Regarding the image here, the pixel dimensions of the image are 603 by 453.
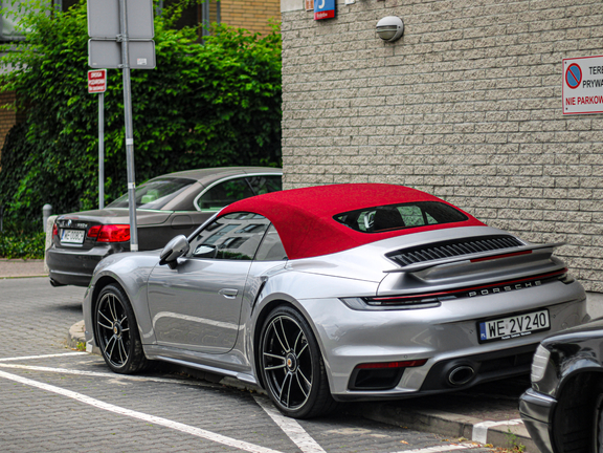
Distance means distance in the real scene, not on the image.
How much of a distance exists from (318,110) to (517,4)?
286cm

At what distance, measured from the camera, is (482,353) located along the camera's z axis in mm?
5054

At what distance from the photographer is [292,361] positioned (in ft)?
18.0

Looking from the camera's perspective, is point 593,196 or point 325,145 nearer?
point 593,196

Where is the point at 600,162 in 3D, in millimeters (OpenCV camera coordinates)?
(2631, -567, 7855)

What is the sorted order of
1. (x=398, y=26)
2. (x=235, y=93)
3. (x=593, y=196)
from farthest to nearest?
(x=235, y=93) > (x=398, y=26) > (x=593, y=196)

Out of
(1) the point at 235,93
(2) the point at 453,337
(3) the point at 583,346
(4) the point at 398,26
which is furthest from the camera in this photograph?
(1) the point at 235,93

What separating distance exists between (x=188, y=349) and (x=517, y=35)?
4397 millimetres

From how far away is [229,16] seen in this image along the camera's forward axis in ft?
70.7

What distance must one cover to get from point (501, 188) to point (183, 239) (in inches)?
140

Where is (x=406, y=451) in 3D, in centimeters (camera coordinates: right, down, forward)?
(57, 122, 485)

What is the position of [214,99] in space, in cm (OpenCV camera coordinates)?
(-161, -234, 1635)

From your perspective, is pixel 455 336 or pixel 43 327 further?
pixel 43 327

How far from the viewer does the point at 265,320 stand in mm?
5694

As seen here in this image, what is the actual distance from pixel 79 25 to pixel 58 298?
21.0ft

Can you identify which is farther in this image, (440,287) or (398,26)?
(398,26)

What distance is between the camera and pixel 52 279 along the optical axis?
10885mm

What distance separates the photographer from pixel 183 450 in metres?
5.00

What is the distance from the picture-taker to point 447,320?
495cm

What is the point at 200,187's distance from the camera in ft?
36.6

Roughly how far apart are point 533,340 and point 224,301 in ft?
6.77

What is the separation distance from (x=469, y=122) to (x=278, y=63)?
8.25 metres

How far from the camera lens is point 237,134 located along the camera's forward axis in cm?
1662
